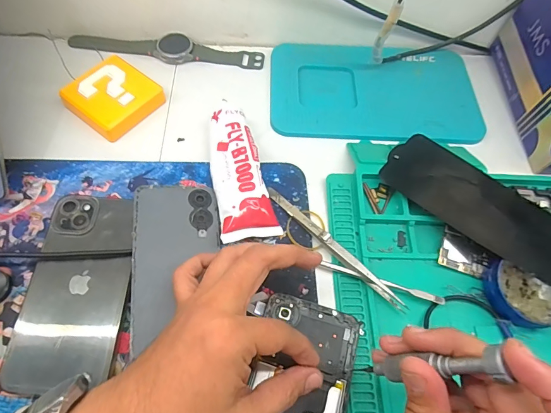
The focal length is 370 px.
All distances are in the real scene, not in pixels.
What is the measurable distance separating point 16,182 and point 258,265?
25.7 cm

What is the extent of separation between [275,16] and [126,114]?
21.1cm

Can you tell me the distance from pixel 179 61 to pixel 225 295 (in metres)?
0.316

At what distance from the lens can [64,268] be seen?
294 millimetres

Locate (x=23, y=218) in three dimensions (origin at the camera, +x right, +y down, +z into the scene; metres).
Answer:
(-0.228, 0.011, 0.322)

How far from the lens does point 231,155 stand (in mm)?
345

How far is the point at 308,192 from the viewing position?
368 mm

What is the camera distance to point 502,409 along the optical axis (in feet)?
0.636

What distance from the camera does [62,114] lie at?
391mm

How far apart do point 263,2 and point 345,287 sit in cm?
32.5

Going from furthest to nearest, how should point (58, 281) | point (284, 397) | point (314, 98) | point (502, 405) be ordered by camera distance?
1. point (314, 98)
2. point (58, 281)
3. point (284, 397)
4. point (502, 405)

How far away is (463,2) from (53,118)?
1.582 ft

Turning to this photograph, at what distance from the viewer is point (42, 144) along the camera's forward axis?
1.212ft

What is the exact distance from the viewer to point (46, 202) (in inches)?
13.15

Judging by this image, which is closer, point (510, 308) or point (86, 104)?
point (510, 308)

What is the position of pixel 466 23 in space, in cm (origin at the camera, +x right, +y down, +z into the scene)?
(22.2, -21.5, 46.1)

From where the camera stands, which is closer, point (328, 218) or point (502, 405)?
point (502, 405)

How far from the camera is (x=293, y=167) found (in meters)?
0.380

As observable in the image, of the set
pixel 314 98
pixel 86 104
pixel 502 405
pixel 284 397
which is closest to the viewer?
pixel 502 405

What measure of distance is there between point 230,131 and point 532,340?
309 millimetres

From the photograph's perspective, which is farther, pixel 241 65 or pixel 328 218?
pixel 241 65

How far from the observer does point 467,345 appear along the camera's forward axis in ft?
0.675

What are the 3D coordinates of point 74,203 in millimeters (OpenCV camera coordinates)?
(-180, -3, 321)
